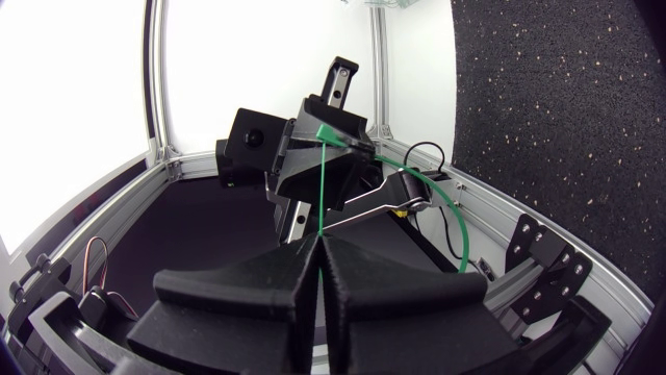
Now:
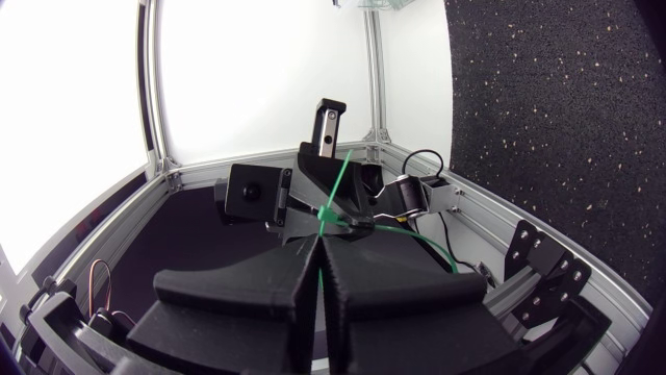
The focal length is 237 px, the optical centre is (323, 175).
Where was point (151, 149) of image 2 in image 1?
[152, 137]
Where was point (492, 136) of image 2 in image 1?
[495, 132]
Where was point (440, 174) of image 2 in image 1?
[442, 168]
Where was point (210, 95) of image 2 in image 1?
[214, 85]
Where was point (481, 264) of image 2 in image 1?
[481, 259]
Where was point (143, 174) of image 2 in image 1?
[143, 161]
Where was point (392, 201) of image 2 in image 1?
[395, 191]
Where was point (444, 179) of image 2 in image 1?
[446, 174]
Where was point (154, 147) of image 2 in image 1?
[155, 135]
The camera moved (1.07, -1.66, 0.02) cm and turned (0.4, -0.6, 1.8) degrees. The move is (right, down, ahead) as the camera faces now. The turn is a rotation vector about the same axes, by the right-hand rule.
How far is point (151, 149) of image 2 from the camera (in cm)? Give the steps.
Match in image 1: (152, 137)
Lens distortion: too large to triangulate
Estimated depth ≈ 62.7 cm
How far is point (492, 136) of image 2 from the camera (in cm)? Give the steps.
Match in image 1: (495, 132)
Lens distortion: too large to triangulate
Estimated depth ≈ 33.4 cm
